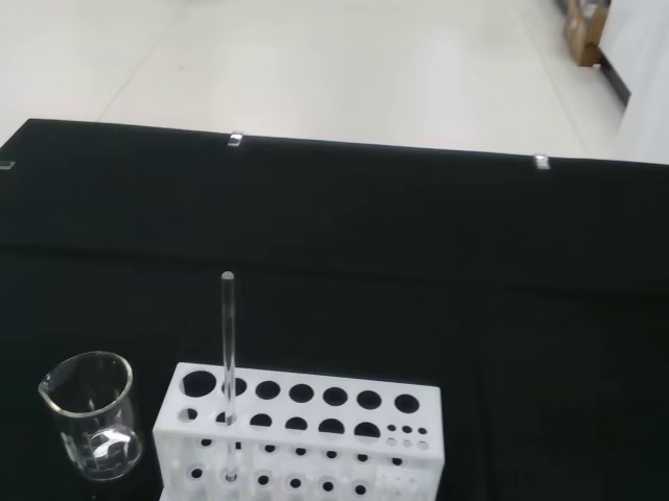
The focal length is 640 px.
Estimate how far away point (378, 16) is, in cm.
385.1
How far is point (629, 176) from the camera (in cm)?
101.0
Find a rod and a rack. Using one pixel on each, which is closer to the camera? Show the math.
Rod: pixel (227, 344), depth ≈ 45.0 cm
Rack: pixel (303, 437), depth ≈ 50.0 cm
Depths: 45.0 < 50.0
Closer to the camera: rod
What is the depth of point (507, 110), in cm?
297.9
